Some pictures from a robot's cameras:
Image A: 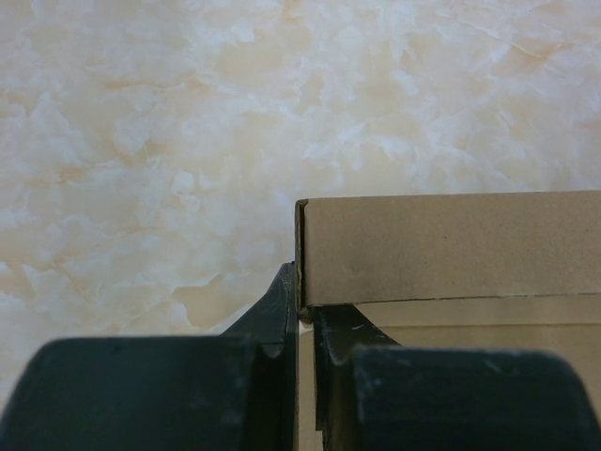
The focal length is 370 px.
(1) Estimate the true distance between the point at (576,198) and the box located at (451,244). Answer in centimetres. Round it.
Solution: 4 cm
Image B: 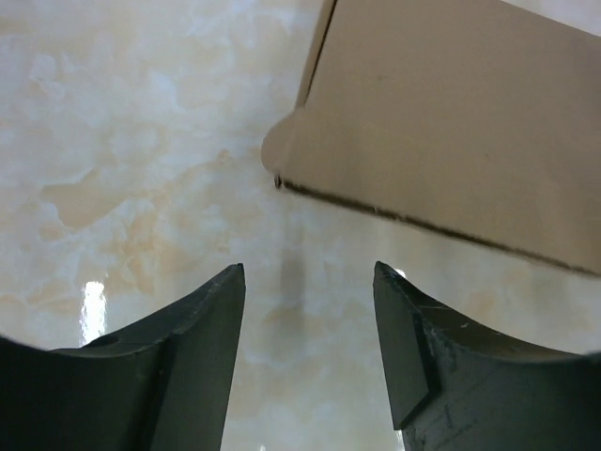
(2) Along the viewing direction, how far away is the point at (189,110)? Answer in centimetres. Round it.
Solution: 21 cm
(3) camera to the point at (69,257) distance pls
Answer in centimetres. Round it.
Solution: 19 cm
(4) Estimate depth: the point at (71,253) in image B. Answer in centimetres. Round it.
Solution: 19 cm
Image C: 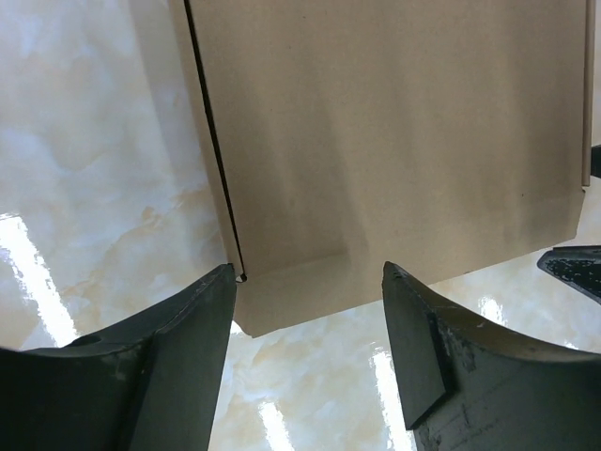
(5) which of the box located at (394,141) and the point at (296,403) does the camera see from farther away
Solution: the point at (296,403)
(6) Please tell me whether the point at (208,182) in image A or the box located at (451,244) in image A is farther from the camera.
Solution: the point at (208,182) in image A
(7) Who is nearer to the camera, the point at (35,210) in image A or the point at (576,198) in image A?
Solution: the point at (576,198) in image A
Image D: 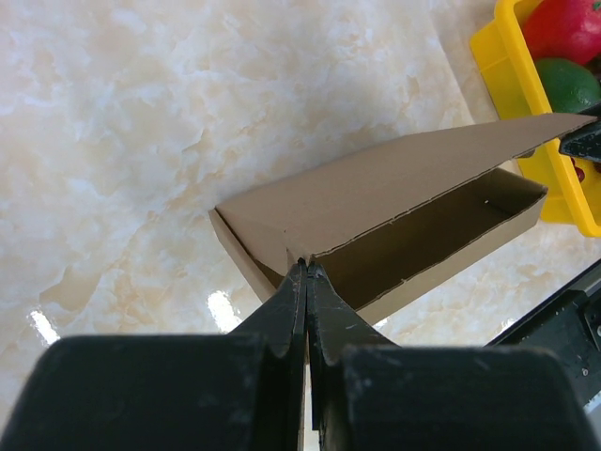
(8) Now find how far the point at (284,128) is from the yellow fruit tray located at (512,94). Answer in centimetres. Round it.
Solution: 23 cm
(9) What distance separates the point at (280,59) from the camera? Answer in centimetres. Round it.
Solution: 32 cm
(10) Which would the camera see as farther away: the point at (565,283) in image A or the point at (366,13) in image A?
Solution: the point at (366,13) in image A
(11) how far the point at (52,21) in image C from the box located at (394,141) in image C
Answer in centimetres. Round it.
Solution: 15 cm
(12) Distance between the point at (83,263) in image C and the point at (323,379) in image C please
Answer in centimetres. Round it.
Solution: 14 cm
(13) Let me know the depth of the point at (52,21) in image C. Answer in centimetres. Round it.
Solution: 14 cm
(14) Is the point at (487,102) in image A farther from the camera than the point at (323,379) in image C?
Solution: yes
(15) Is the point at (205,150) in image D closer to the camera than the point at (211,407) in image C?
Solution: no
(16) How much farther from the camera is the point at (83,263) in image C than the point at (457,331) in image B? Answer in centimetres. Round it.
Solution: 8 cm
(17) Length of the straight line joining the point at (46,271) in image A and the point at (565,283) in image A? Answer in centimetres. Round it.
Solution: 25 cm
